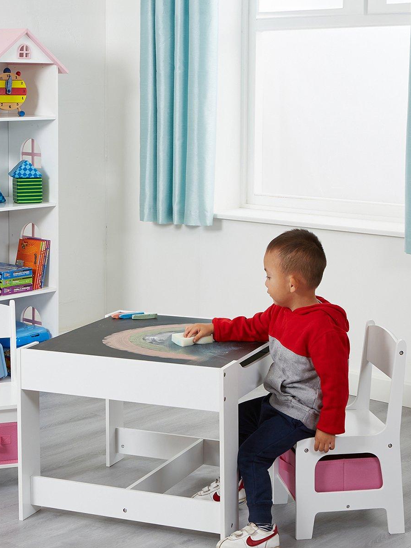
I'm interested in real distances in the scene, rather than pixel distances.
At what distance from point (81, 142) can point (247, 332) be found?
2.36 m

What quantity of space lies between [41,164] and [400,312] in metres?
1.72

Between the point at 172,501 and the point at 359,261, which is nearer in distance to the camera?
the point at 172,501

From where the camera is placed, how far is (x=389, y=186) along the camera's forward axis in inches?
163

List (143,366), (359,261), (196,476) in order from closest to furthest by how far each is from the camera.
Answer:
1. (143,366)
2. (196,476)
3. (359,261)

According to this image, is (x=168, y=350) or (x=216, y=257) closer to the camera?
(x=168, y=350)

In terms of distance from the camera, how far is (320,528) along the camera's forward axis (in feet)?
8.61

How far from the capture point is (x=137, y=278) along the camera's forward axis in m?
4.85

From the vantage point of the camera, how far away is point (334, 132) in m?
4.29

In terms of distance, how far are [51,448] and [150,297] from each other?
65.5 inches

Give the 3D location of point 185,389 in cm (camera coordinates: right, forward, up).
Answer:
(-5, 239, -30)

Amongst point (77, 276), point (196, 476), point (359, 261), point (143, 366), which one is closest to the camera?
point (143, 366)

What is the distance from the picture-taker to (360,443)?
251 centimetres

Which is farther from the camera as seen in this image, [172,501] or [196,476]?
[196,476]

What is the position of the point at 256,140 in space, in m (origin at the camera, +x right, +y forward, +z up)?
(0.25, 4.58, 0.65)

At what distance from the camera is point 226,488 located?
2.43 metres

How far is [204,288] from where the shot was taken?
180 inches

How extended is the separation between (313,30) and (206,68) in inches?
20.5

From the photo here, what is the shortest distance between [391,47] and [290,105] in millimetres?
557

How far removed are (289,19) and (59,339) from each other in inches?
91.8

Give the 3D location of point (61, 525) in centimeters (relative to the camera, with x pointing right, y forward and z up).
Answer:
(-41, 260, -71)

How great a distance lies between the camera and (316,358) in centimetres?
244

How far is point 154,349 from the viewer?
2.55 m
